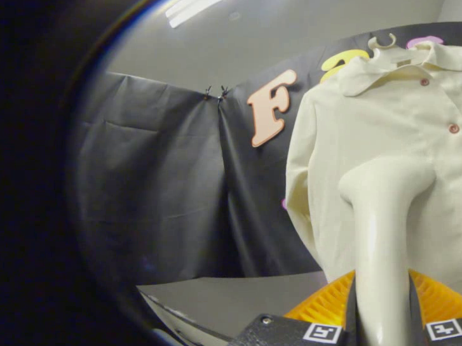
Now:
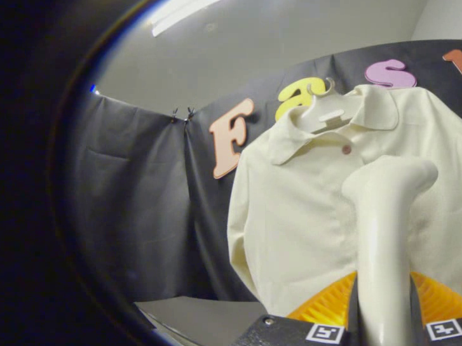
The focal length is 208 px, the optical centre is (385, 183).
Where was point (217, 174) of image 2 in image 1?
[255, 142]
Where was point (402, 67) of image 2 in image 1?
[441, 43]
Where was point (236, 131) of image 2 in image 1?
[277, 99]
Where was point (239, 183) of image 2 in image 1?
[302, 120]
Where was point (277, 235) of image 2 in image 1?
[353, 162]
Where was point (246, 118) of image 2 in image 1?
[288, 87]
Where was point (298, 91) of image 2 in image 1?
[342, 61]
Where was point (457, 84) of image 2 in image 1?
out of view
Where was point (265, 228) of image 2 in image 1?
[338, 155]
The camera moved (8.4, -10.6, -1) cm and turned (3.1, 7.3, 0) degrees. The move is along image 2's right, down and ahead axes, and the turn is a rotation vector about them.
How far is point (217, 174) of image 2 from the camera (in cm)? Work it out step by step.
Match in image 1: (255, 142)
Lens distortion: too large to triangulate
Depth ≈ 63.9 cm
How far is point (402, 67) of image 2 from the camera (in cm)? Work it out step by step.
Match in image 1: (441, 43)
Lens distortion: too large to triangulate
Depth ≈ 80.2 cm
